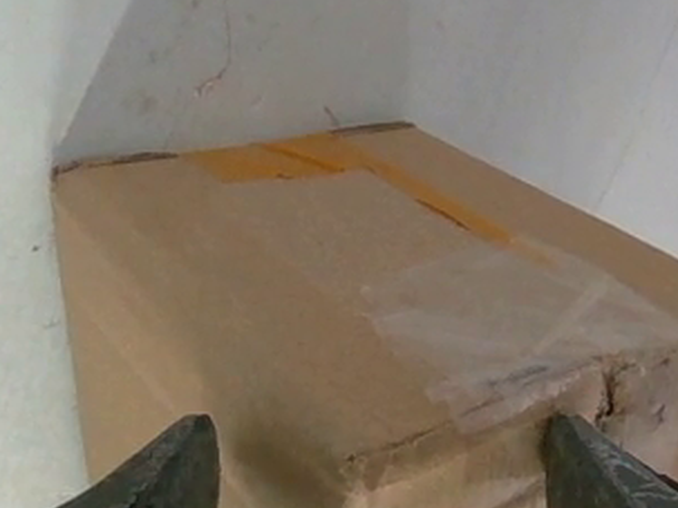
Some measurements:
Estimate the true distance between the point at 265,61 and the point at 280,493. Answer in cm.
12.3 cm

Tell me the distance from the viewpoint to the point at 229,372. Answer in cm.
15.0 cm

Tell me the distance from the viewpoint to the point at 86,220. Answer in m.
0.199 m

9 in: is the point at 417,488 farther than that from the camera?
no

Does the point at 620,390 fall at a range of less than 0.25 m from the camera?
yes

